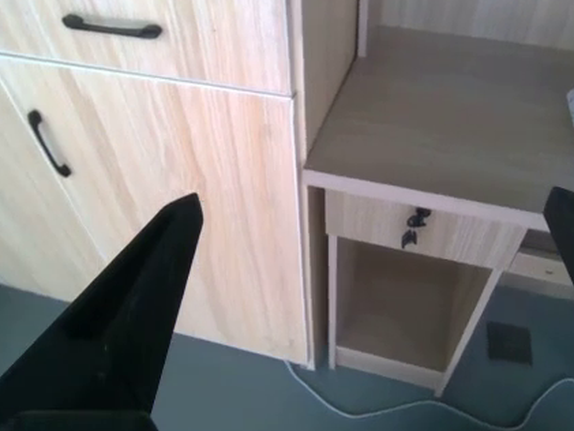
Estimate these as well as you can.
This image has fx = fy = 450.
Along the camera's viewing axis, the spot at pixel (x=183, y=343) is 1.167 meters out.
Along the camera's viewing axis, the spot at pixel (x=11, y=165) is 0.819 meters out.
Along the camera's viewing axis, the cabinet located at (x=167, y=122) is 0.621 meters out.
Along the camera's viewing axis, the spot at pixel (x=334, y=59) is 0.648 meters out.
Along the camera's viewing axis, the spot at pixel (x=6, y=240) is 1.048 meters out.
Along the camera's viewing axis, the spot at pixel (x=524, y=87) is 0.697 meters out.
